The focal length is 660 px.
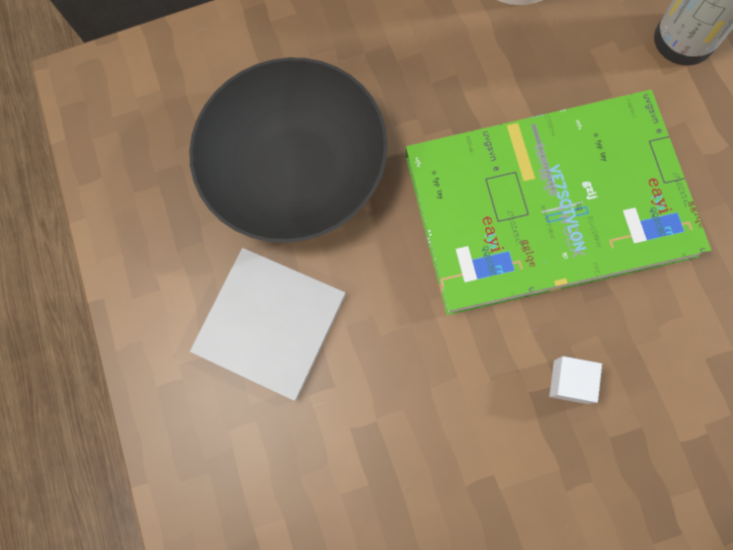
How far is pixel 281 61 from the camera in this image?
565 mm

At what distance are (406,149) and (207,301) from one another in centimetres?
21.5

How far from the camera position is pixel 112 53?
627 millimetres

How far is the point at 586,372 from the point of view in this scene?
506 millimetres

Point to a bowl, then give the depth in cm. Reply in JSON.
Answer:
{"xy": [287, 149], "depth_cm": 59.0}

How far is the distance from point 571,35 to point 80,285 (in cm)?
122.7

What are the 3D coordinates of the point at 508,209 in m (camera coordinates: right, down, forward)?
(0.117, -0.054, 0.547)

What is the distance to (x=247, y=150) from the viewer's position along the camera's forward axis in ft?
1.936

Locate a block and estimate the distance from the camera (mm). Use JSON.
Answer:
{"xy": [575, 380], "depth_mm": 505}

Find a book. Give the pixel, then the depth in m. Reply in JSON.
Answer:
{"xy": [553, 202], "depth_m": 0.546}

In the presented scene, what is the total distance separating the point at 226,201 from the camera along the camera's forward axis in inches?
22.08

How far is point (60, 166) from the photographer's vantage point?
0.602 meters

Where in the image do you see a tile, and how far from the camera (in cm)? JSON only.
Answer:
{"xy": [269, 324], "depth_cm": 54.9}

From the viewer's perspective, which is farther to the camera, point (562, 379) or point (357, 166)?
point (357, 166)

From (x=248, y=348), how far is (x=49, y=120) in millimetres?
294

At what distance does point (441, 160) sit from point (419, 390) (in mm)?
193

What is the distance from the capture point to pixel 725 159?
0.571 metres

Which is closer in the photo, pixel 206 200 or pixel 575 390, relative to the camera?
pixel 575 390

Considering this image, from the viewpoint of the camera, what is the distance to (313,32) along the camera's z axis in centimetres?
62.1

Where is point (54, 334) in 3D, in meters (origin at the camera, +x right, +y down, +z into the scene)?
(-0.690, 0.131, 1.452)

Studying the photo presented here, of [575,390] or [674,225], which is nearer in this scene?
[575,390]
